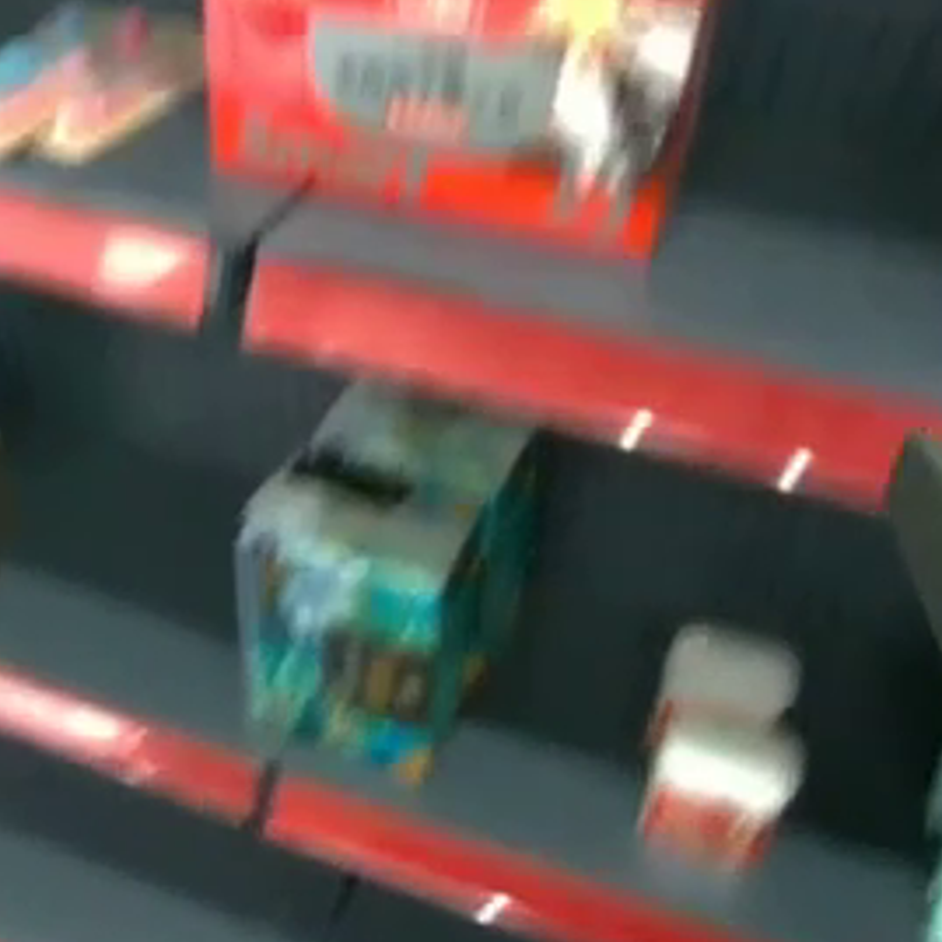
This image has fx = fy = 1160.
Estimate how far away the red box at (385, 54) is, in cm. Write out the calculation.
Real span ≈ 23.0 cm
Endpoints: (209, 24), (696, 108)
Span in pixels = √((696 − 209)² + (108 − 24)²) = 494 px
Distance = focal length × real span / span in pixels = 1160 × 23.0 / 494 = 54.0 cm
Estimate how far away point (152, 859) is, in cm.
106.3
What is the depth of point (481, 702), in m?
0.824
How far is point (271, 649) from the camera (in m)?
0.739
